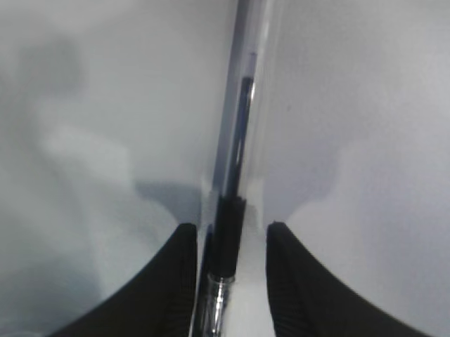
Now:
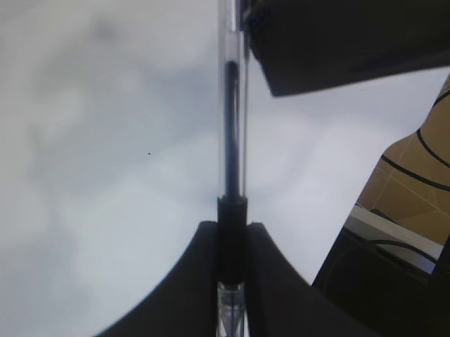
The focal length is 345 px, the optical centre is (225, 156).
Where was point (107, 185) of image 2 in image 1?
out of view
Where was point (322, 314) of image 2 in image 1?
on the gripper
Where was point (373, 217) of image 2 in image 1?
out of view
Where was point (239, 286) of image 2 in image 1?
moved
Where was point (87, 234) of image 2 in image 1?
out of view
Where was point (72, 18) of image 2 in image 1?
out of view
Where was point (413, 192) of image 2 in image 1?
out of view
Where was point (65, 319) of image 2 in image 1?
out of view
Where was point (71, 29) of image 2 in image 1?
out of view
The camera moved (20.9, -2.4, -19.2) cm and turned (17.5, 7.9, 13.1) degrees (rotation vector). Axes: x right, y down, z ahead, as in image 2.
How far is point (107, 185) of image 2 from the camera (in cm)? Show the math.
Same point in image 1: out of view, so can't triangulate
Estimated depth ≈ 33.0 cm
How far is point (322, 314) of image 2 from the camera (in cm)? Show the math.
Same point in image 1: it moves with the camera, so can't triangulate
Estimated depth ≈ 6.8 cm
